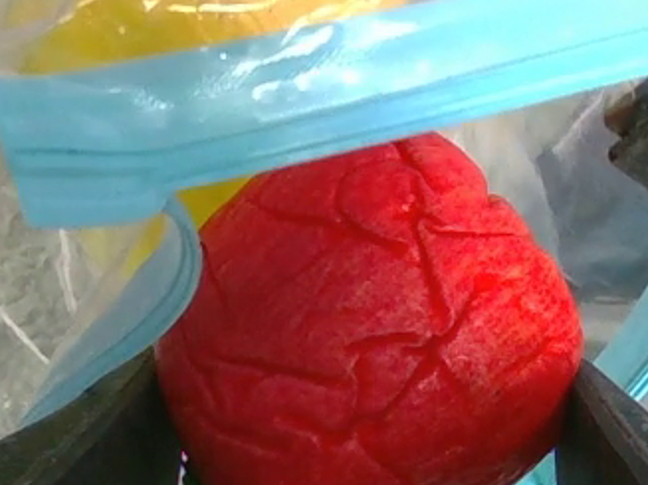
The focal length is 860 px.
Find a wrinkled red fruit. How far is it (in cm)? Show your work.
Location: (369, 353)
Edges: (201, 476), (522, 222)
Apparent size = sqrt((522 - 201)**2 + (476 - 222)**2) = 409 px
True size ~ 5.9 cm
Depth = focal length * true size / apparent size = 860 * 5.9 / 409 = 12.4 cm
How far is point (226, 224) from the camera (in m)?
0.124
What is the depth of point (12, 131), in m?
0.100
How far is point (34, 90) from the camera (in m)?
0.099
